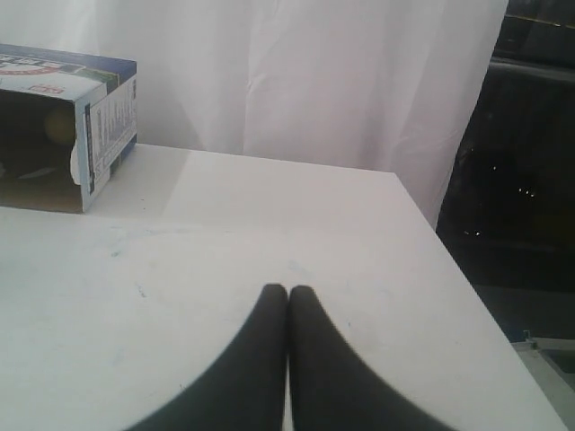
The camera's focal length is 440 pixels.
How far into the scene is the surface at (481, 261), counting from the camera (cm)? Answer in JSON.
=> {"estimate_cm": 140.3}
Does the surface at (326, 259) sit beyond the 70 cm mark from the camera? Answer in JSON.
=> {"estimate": false}
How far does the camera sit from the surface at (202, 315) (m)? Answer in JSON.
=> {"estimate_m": 0.402}
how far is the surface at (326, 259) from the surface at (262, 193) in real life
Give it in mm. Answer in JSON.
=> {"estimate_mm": 174}
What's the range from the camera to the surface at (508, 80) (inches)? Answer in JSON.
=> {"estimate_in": 45.0}
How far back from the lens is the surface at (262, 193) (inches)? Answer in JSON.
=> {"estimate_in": 25.4}
